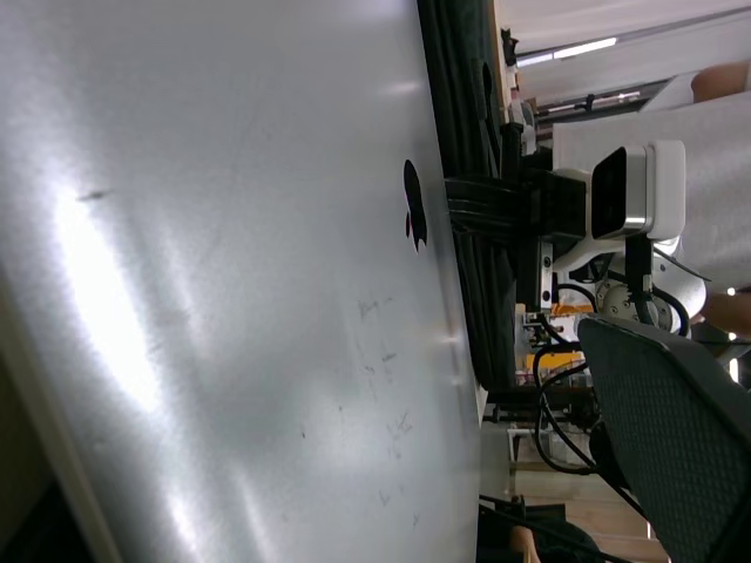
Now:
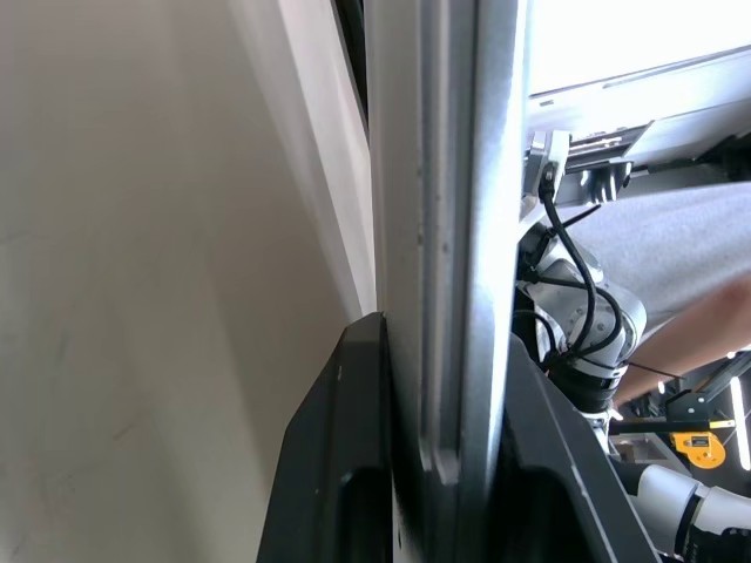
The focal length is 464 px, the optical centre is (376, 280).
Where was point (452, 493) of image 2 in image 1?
moved
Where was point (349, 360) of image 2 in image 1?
on the gripper
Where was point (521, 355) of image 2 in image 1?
on the gripper
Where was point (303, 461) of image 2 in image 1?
on the gripper
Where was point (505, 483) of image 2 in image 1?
on the gripper
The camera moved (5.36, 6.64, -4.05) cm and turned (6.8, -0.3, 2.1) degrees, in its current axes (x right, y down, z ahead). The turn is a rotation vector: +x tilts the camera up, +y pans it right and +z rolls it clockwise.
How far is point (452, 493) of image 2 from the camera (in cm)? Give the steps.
Same point in image 1: it moved, so can't triangulate
Estimated depth ≈ 6.1 cm
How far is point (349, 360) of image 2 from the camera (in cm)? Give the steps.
Same point in image 1: it moves with the camera, so can't triangulate
Estimated depth ≈ 7.2 cm
